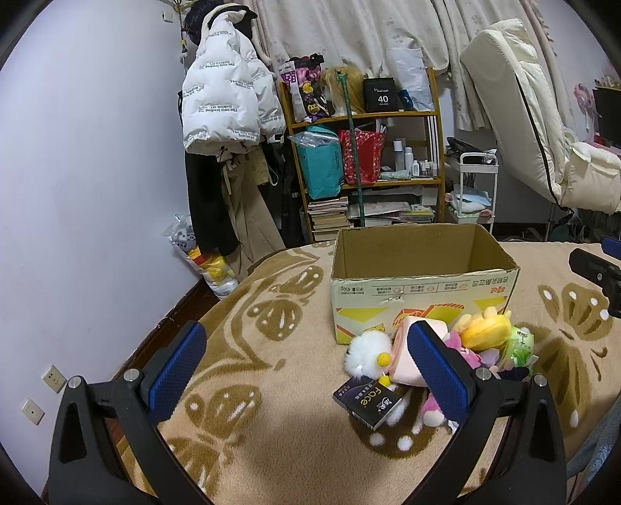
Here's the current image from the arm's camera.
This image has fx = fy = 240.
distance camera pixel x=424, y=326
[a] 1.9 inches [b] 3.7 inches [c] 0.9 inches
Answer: b
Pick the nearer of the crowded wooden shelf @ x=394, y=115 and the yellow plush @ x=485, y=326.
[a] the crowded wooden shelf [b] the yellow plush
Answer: b
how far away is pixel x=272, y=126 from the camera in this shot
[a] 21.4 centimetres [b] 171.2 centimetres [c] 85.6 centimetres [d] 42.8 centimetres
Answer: c
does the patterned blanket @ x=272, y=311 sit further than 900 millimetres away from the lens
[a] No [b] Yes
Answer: a
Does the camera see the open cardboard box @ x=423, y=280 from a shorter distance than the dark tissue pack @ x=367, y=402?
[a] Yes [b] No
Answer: b
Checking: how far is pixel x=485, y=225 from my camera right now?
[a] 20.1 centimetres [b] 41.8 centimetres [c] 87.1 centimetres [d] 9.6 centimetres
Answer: c
